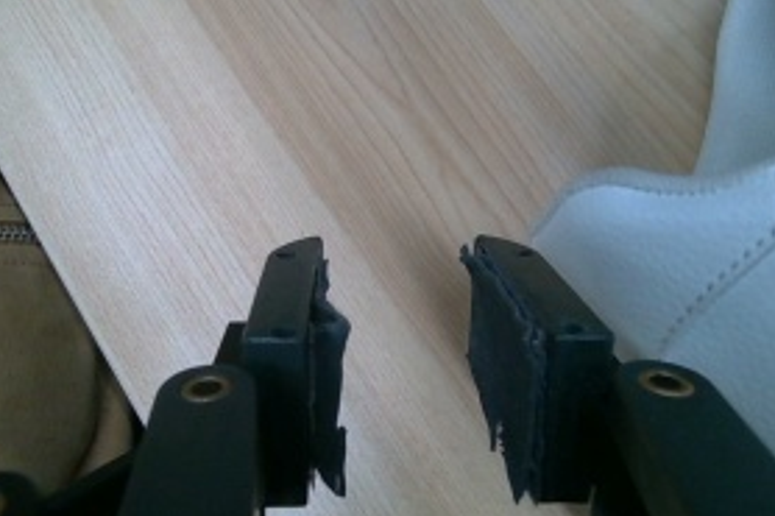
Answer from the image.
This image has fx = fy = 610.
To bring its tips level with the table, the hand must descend 6.4 cm.
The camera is 17.6 cm above the table.
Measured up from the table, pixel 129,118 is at 0.0 cm.
